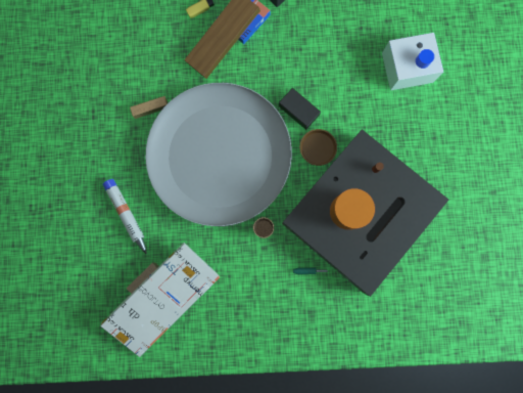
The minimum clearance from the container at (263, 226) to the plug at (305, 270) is 6.3 cm.
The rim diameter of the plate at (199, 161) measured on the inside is 22.6 cm.
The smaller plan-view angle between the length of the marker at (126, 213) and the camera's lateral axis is 60 deg.
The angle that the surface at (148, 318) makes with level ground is 22 deg.
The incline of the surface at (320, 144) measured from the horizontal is 0 deg.
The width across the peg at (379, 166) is 1.2 cm.
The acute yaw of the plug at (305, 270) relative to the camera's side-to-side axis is 0 deg.
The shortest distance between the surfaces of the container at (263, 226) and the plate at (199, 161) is 0.7 cm.
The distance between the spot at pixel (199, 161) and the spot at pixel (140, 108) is 12.8 cm.
